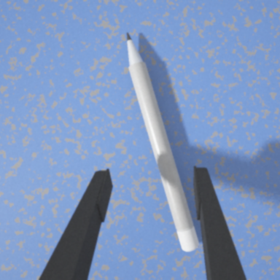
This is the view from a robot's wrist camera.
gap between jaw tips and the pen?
0.02 metres.
